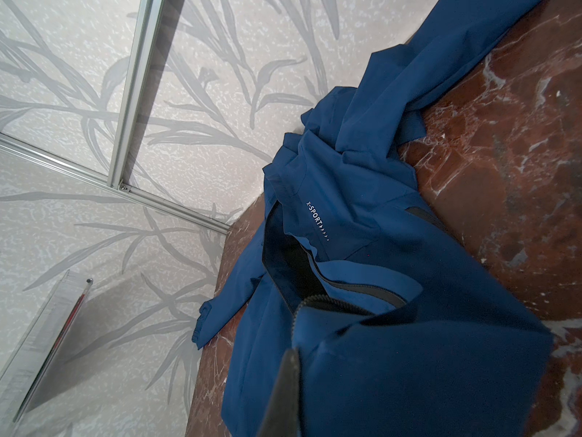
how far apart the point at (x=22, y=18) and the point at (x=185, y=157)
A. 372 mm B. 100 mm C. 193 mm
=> A. 372 mm
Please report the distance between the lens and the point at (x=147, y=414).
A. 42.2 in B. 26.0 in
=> B. 26.0 in
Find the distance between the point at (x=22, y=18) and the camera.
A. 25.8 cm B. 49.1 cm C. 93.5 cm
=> B. 49.1 cm
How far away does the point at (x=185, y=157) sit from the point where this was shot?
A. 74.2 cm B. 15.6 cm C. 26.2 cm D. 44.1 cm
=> A. 74.2 cm
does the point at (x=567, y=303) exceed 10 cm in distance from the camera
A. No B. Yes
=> B. Yes
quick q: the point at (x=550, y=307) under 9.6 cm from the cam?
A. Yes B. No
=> B. No
